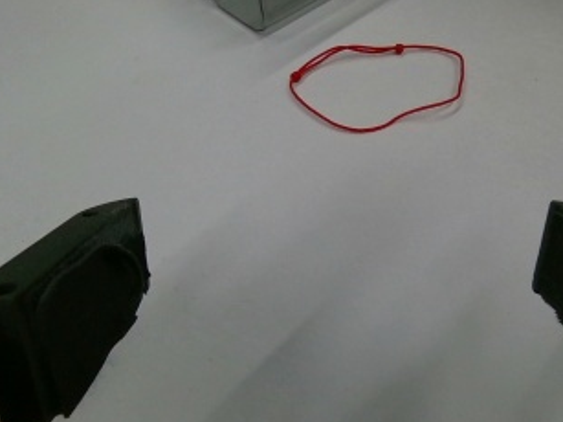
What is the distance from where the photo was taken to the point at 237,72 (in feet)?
0.68

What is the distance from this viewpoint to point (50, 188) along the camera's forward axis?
17.9cm

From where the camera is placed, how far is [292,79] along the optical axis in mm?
196

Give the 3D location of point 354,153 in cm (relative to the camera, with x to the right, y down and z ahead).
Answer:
(3.2, -2.5, 16.9)

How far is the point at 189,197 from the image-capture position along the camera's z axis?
0.550ft

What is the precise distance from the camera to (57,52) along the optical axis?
0.766 feet

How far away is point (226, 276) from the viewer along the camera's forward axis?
0.15m

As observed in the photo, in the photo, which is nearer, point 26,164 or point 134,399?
point 134,399

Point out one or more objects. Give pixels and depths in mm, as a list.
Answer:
- box (266, 6): 217 mm

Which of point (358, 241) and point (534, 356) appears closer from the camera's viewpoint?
point (534, 356)

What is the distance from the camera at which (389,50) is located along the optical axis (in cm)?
20.2

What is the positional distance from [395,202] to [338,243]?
29 millimetres

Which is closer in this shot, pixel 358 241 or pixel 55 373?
pixel 55 373

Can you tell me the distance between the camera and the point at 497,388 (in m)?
0.12

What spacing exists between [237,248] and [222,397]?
0.05 metres

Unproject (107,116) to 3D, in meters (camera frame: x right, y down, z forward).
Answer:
(-0.085, -0.046, 0.200)

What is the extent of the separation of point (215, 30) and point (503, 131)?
163mm

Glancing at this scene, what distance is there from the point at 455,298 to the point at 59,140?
0.612ft
